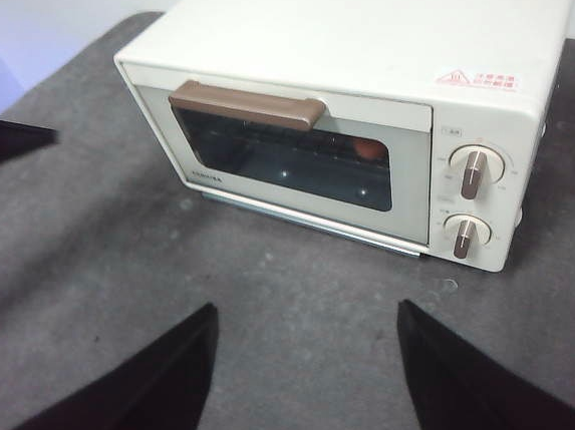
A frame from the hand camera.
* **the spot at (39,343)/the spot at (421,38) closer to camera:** the spot at (421,38)
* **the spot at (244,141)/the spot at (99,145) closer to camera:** the spot at (244,141)
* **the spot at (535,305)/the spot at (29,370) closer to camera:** the spot at (535,305)
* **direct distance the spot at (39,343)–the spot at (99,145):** 12in
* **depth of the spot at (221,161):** 20in
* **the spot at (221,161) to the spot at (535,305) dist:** 14in
